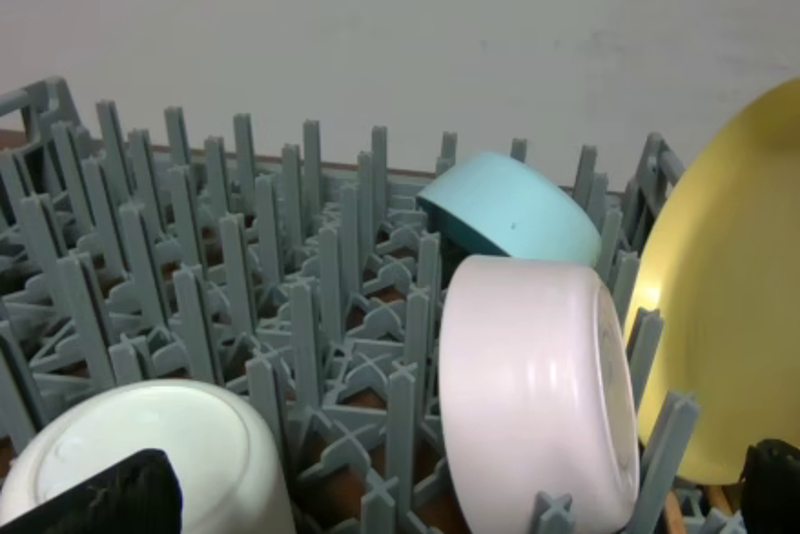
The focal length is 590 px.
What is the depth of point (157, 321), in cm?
34.9
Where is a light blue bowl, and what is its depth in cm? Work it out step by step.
Location: (500, 210)
Opposite edges: (418, 196), (586, 213)
Size in pixels = sqrt((586 - 418)**2 + (213 - 196)**2) = 169 px
Physical size ~ 9.3 cm
Distance from the camera = focal length * physical size / size in pixels = 590 * 9.3 / 169 = 32.5 cm
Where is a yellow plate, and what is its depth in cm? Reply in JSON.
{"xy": [797, 256], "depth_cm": 25.9}
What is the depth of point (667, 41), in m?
0.533
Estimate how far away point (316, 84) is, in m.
0.575
